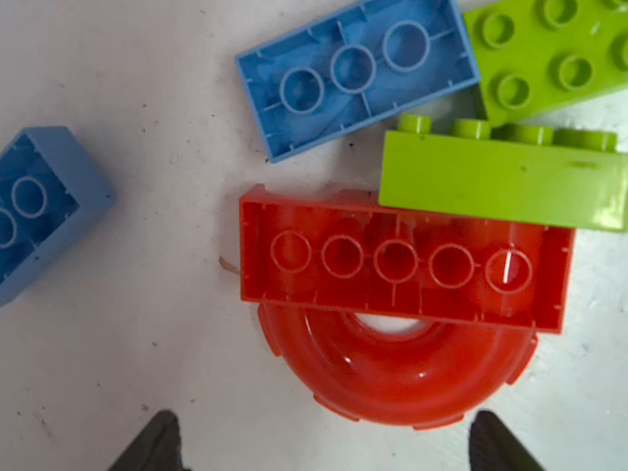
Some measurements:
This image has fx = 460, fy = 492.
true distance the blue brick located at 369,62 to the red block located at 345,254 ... 54 mm.
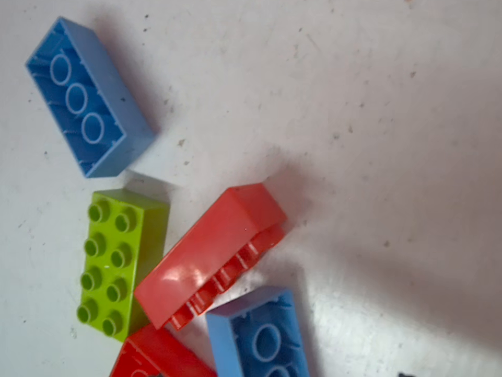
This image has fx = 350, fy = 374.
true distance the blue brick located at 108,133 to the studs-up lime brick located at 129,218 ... 38 mm.
